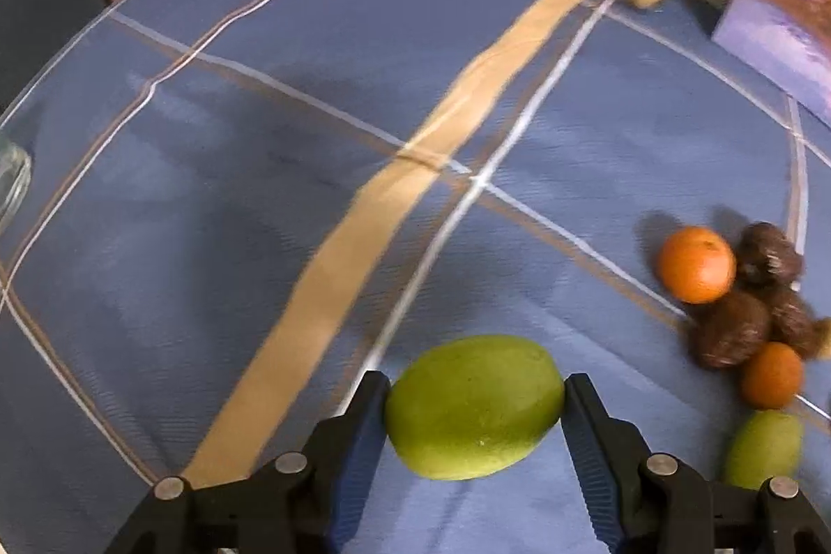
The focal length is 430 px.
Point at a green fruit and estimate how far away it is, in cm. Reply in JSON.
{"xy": [473, 405], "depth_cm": 9.5}
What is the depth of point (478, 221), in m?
0.198
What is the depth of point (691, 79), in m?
0.274
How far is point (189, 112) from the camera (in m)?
0.206
